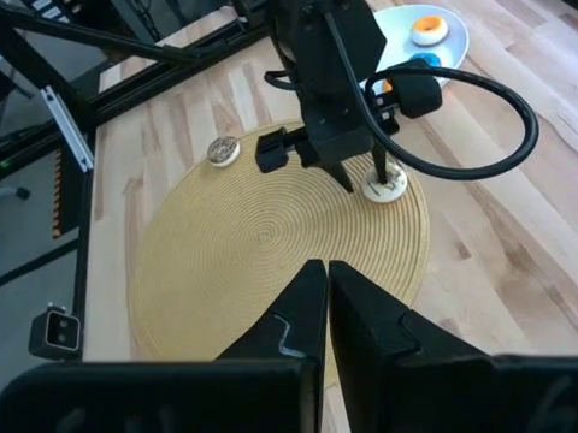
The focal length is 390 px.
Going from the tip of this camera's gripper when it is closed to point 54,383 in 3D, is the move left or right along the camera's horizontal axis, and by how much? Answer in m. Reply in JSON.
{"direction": "left", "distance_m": 0.033}

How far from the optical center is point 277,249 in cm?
45.0

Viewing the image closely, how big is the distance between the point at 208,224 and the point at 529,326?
1.200ft

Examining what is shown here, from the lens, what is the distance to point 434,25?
1.714 feet

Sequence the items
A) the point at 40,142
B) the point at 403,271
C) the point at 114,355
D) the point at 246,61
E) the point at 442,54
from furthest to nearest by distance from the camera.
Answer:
the point at 40,142 > the point at 246,61 > the point at 442,54 > the point at 114,355 > the point at 403,271

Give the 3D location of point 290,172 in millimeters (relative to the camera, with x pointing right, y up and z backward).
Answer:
(2, 56, -504)

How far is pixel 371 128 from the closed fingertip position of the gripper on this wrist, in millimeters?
201

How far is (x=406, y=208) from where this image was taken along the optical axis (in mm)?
418

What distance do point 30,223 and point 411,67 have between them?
238.6cm

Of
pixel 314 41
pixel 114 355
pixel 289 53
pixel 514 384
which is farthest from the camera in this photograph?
pixel 114 355

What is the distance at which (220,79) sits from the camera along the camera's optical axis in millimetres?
677

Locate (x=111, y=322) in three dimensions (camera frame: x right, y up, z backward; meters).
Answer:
(-0.218, -0.131, -0.484)

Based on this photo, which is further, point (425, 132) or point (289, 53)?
point (425, 132)

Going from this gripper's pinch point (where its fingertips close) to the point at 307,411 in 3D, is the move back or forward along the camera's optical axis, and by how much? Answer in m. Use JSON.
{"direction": "back", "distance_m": 0.072}

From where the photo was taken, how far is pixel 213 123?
0.621 meters

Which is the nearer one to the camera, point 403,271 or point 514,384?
point 514,384

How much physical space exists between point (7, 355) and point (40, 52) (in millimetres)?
1585

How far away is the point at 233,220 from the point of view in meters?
0.498

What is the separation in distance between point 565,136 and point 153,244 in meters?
0.499

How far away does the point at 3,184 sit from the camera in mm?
2429

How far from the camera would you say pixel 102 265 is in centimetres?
54.3

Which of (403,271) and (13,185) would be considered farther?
(13,185)

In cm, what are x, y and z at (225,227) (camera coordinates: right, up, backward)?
(-7.9, -1.4, -49.6)

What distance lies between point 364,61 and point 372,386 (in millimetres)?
250

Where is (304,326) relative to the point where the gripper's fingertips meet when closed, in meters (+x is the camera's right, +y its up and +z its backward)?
(-0.010, -0.001, 0.041)

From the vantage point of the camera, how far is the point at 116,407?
3.6cm

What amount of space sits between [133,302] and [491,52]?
0.550 metres
